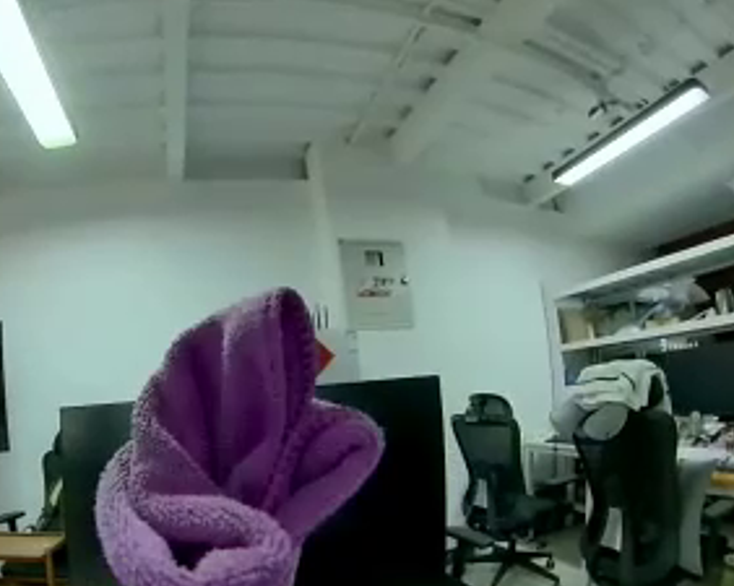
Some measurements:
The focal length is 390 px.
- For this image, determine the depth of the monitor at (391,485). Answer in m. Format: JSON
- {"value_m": 0.43}
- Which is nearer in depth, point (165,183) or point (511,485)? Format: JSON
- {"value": "point (511,485)"}
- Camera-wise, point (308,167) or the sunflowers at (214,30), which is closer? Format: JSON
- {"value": null}
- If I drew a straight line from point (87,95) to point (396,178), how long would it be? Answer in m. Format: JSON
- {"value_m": 1.90}
